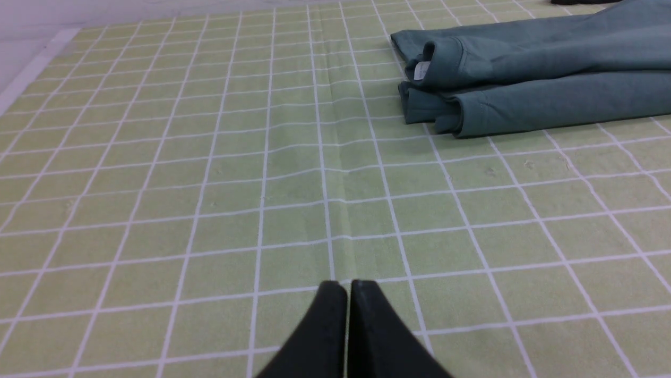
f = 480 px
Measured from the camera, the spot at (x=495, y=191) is 0.350m away.
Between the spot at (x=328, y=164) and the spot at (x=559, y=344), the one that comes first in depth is the spot at (x=559, y=344).
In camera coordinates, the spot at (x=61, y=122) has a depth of 0.479m.
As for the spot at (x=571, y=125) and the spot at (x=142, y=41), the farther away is the spot at (x=142, y=41).
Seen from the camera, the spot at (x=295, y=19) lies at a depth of 0.666m.
